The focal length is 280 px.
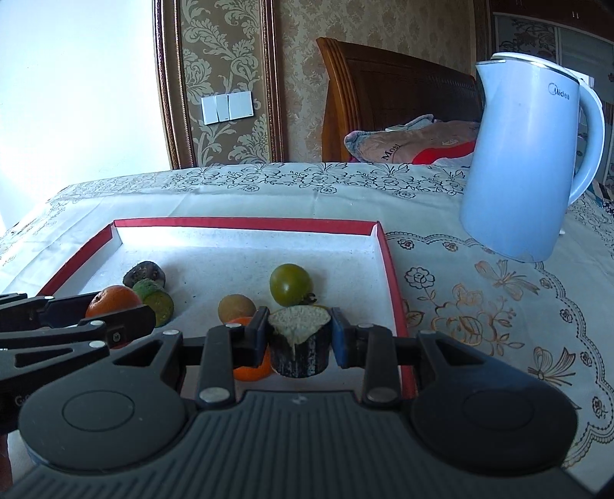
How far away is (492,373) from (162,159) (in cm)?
92.2

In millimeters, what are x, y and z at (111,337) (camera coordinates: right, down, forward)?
(-95, 48, 117)

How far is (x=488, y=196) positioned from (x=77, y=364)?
375 mm

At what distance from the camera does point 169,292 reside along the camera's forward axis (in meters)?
0.246

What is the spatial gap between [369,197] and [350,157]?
29.54 inches

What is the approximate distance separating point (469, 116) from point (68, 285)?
243.4 cm

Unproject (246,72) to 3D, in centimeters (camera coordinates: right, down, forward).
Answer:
(-17.3, -56.4, 81.4)

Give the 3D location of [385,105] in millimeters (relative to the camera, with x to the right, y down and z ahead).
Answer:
(397, -628, 1158)

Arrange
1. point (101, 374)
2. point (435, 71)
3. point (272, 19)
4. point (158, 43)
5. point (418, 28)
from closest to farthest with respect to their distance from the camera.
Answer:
1. point (101, 374)
2. point (158, 43)
3. point (272, 19)
4. point (418, 28)
5. point (435, 71)

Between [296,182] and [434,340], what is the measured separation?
1.341ft

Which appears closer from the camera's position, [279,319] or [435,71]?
[279,319]

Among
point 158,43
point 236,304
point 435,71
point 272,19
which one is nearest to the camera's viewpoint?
point 236,304

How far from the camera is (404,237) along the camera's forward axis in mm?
308

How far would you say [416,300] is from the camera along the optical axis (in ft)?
0.745

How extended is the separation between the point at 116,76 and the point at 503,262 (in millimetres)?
981

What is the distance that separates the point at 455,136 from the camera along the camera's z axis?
1207 mm

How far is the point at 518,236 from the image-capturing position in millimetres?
257

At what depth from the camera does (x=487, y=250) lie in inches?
10.98

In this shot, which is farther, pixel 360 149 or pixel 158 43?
pixel 360 149

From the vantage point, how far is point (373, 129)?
3.723ft

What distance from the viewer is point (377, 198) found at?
39.9 centimetres

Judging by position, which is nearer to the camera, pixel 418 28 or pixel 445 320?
pixel 445 320

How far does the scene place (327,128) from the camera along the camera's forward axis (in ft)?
3.657
